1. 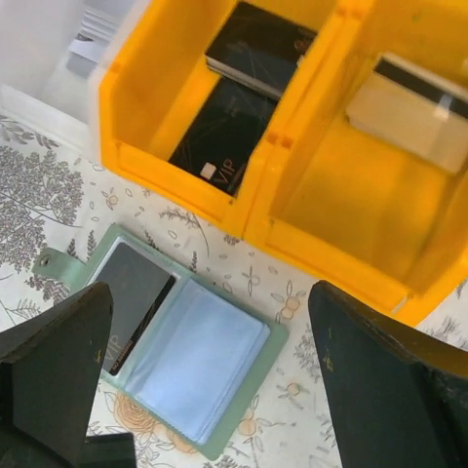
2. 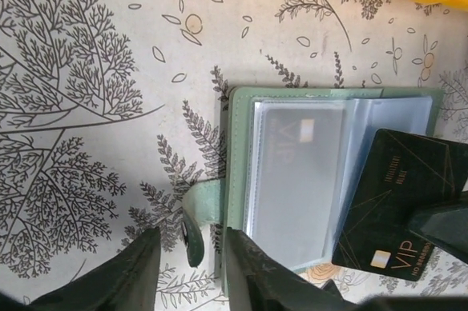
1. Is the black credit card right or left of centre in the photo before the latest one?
Left.
